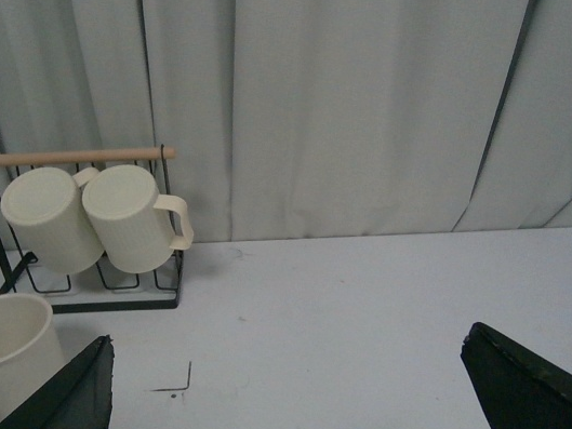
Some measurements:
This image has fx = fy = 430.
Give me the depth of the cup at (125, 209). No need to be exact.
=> Close to 42 centimeters.
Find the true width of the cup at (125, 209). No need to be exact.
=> roughly 9 centimeters
